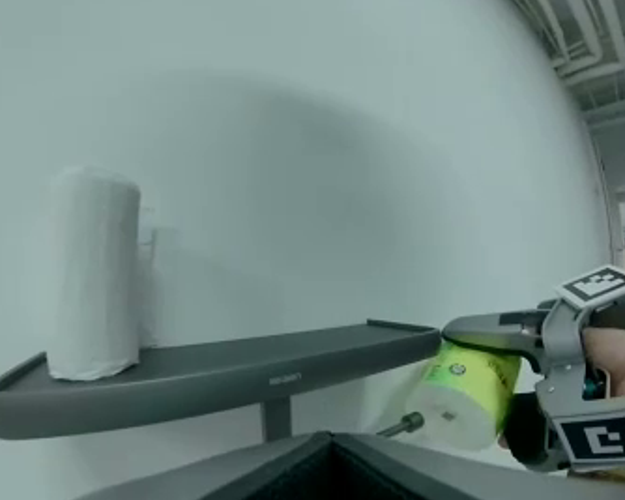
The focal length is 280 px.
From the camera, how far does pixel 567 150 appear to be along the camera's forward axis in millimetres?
866

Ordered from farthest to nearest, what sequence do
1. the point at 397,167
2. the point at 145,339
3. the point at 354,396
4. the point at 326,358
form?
the point at 397,167
the point at 354,396
the point at 145,339
the point at 326,358

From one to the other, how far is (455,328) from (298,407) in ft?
0.54

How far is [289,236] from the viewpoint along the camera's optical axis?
251 millimetres

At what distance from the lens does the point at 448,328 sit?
0.797 ft

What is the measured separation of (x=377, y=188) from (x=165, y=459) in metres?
0.33

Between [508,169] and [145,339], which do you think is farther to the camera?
[508,169]

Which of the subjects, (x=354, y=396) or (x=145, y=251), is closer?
(x=145, y=251)

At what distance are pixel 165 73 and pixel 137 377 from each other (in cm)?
23.4

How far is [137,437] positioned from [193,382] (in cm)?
12.2

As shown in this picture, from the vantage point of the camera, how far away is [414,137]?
0.36 meters

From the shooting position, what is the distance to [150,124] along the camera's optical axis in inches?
8.03

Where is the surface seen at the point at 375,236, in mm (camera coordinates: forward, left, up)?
(301, -67, 15)

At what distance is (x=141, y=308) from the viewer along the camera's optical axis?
0.18m

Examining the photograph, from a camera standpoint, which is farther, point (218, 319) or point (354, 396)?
point (354, 396)

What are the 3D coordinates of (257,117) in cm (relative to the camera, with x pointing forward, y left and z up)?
(25.0, 5.0, 12.1)

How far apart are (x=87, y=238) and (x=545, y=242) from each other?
2.719 feet

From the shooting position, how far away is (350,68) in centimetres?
31.6

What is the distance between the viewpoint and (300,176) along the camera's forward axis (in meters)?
0.27

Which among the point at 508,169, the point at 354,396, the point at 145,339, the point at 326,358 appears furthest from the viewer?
the point at 508,169

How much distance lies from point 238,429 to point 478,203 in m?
0.46

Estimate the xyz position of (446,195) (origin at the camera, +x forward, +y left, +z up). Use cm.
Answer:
(37.5, -18.6, 8.1)

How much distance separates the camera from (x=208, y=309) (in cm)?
20.9
